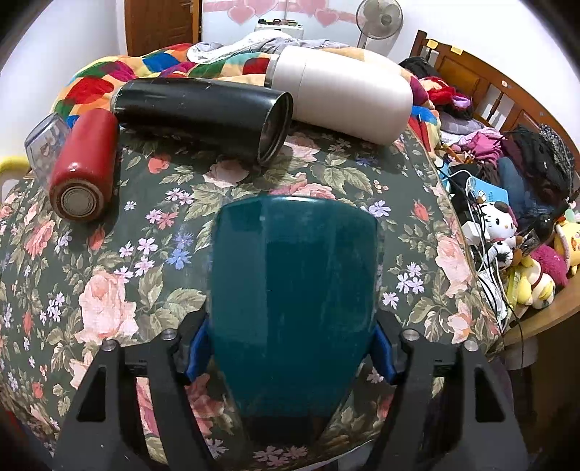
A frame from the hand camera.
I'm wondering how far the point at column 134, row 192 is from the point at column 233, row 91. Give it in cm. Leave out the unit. 11.4
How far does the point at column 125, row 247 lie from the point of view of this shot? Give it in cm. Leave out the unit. 12.7
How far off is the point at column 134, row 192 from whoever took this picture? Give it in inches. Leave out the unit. 5.9
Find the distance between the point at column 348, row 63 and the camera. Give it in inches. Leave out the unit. 6.1
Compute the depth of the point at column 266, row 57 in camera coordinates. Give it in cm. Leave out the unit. 50.7
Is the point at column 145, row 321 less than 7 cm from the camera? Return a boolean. false
